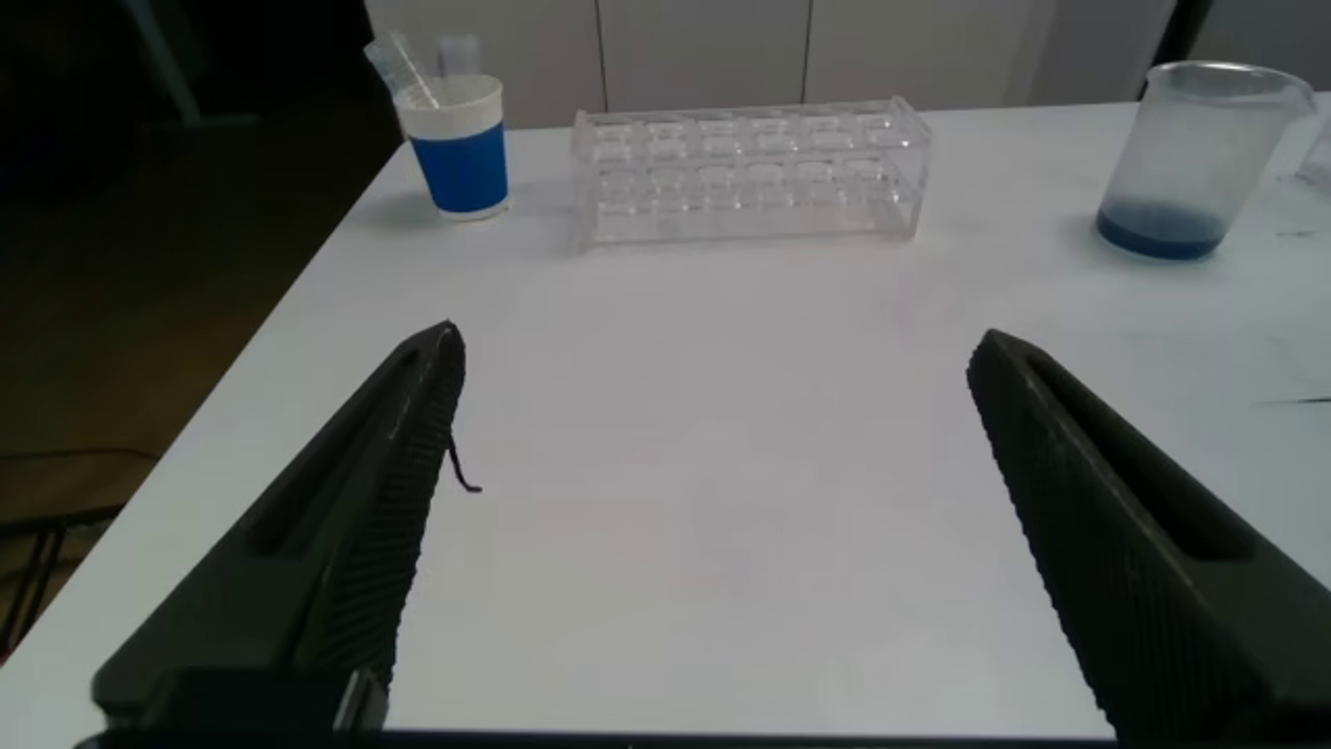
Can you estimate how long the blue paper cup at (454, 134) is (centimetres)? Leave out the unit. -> 10.5
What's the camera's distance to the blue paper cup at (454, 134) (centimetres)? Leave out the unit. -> 47.5
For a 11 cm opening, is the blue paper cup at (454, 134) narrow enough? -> Yes.
